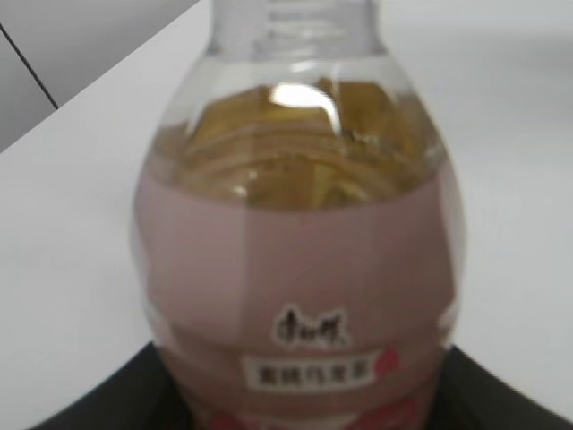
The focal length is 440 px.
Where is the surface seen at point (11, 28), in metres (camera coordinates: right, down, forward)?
(-0.303, -0.189, 0.488)

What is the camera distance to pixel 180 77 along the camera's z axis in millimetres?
480

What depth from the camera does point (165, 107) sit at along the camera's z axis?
441 millimetres

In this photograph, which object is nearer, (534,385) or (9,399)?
(534,385)

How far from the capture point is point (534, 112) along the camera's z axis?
32.4 centimetres

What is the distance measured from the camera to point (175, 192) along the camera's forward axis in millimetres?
344

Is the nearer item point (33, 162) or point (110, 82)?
point (33, 162)

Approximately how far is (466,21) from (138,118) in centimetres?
33.5

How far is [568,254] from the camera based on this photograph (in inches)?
9.49

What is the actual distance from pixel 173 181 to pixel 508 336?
0.835 ft

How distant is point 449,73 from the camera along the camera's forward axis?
0.379m

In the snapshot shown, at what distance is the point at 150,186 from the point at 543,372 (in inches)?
11.38

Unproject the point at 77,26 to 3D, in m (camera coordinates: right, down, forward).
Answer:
(-0.258, -0.215, 0.549)

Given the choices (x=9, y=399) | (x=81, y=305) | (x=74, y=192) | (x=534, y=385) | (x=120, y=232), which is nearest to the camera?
(x=534, y=385)

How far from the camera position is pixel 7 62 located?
1.612 feet

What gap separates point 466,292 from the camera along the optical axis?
0.239 meters

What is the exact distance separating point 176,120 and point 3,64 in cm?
23.3
